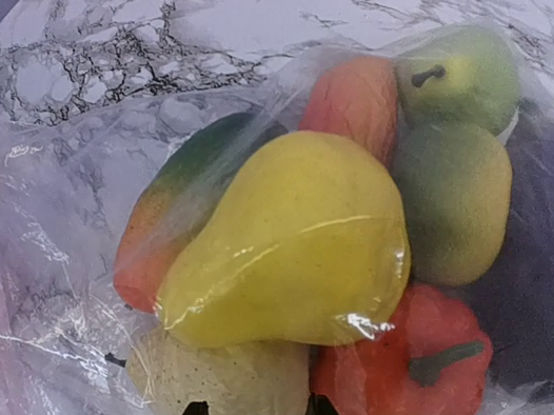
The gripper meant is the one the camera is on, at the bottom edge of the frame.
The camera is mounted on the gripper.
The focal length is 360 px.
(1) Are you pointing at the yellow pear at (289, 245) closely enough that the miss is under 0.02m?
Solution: nope
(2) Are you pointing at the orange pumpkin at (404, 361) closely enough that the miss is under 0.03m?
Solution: nope
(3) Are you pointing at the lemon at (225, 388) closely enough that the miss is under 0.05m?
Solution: yep
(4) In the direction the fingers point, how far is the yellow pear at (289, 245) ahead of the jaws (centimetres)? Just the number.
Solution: 2.0
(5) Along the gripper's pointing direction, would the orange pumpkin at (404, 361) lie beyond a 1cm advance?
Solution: yep
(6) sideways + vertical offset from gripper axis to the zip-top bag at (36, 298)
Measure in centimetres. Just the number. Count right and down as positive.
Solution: (-15.5, 5.6)
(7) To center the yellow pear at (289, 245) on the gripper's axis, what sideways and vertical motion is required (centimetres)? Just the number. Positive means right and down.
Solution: (0.8, -4.3)
